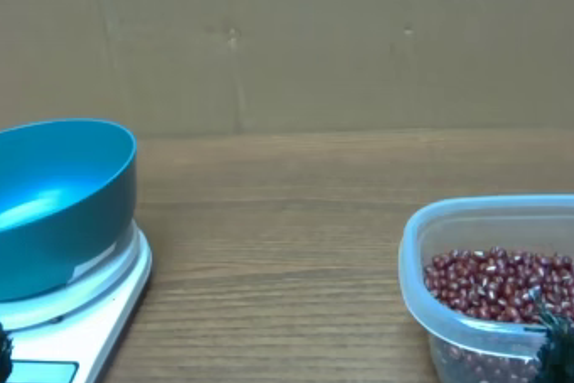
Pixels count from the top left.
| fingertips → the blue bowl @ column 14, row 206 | 15.8 inches |
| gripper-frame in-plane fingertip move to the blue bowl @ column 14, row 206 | left: 8.4 inches / down: 5.9 inches |
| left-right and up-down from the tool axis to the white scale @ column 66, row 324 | left: 5.3 inches / down: 6.7 inches |
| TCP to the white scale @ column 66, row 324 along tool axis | 7.6 inches |
